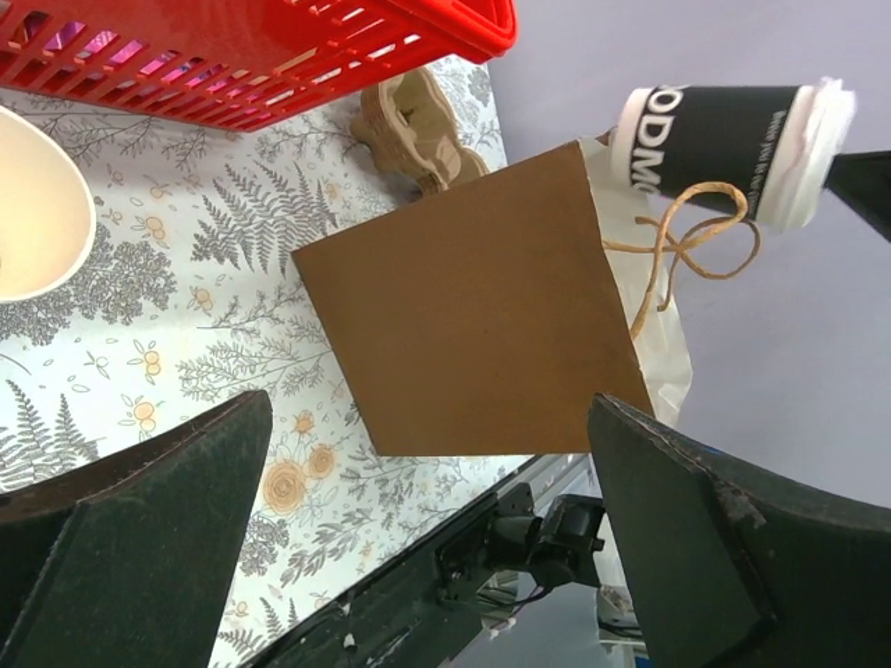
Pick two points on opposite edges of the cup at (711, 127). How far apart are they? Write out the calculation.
Physical size ≈ 11.7 cm
Endpoints: (626, 102), (831, 162)
Size in the image = sqrt((831 - 626)^2 + (162 - 102)^2) = 214 px
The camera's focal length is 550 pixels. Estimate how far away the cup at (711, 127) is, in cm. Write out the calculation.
Depth = focal length * physical size / size in the image = 550 * 11.7 / 214 = 30.1 cm
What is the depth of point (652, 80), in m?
0.717
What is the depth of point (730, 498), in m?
0.080
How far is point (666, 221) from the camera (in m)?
0.308
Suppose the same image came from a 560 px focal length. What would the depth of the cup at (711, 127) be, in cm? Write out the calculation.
Depth = focal length * physical size / size in the image = 560 * 11.7 / 214 = 30.6 cm
